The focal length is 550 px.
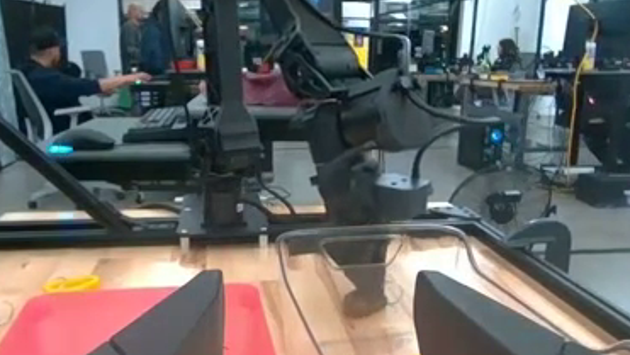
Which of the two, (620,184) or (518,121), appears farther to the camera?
(518,121)

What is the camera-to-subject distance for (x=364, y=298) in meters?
0.585

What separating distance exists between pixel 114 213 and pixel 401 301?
0.396 meters

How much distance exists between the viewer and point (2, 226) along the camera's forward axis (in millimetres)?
732

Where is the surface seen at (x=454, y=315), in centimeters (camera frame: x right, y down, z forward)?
(2.2, 2.2, 8.8)

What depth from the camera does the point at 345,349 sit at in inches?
19.34

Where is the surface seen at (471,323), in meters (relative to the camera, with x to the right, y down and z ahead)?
(0.023, 0.022, 0.083)

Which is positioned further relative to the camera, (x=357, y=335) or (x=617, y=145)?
(x=617, y=145)

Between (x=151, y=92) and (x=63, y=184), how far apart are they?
2.882m

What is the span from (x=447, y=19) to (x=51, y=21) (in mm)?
3591

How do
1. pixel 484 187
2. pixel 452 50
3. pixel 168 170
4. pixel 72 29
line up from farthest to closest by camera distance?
1. pixel 452 50
2. pixel 72 29
3. pixel 484 187
4. pixel 168 170

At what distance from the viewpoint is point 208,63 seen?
28.18 inches

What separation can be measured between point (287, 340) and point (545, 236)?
1.319 feet

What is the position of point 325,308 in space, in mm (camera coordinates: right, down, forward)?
(10, 136, 569)

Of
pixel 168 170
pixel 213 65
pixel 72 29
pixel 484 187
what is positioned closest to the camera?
pixel 213 65

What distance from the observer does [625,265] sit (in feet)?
9.872

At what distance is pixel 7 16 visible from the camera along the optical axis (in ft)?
14.516

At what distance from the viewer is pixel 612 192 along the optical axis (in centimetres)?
400.0

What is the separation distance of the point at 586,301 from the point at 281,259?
0.340 meters

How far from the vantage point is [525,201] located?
9.641ft

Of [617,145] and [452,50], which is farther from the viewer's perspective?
[452,50]

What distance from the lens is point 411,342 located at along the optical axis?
0.505 metres

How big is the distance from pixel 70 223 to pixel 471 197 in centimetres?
245.8
